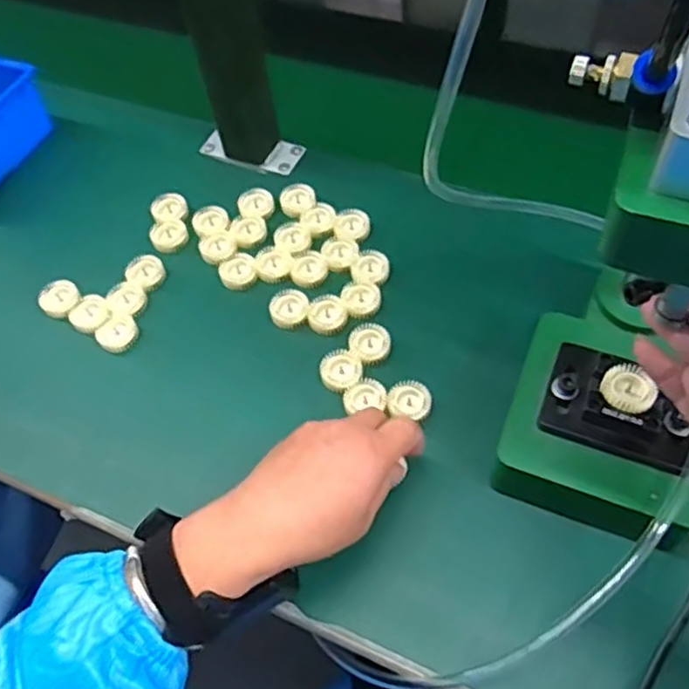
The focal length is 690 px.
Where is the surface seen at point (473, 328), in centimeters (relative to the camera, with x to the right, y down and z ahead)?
(10.0, -1.3, 53.4)

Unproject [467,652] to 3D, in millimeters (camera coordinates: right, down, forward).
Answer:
(75, 188, 422)

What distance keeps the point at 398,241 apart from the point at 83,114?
39.4 centimetres

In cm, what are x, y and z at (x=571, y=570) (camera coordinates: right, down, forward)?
(14.2, 14.1, 43.1)

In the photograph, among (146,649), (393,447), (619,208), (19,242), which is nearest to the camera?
(619,208)

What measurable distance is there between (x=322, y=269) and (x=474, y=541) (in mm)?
252

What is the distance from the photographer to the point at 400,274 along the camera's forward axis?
57.4cm

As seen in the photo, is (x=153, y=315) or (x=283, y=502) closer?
(x=283, y=502)

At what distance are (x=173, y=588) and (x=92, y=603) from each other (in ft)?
0.134

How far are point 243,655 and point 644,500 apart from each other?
0.905m

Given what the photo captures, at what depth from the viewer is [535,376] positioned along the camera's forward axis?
1.502ft

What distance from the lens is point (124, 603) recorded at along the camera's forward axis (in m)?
0.360

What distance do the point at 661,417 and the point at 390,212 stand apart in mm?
308

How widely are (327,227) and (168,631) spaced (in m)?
0.357

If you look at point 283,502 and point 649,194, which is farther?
point 283,502

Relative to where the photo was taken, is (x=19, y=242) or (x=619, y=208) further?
(x=19, y=242)

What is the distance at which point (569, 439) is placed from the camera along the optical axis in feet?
1.412

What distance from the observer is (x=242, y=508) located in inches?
15.05

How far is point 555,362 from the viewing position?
1.508ft

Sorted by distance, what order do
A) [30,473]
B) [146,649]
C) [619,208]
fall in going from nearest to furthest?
[619,208] < [146,649] < [30,473]

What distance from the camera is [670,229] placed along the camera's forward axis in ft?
0.828

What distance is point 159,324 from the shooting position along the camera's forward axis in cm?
57.0

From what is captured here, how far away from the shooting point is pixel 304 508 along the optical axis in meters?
0.380
